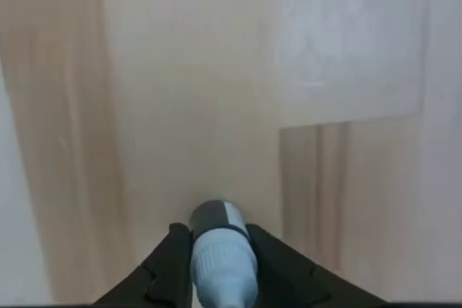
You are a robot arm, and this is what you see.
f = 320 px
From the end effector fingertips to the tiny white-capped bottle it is twenty-nine millimetres.
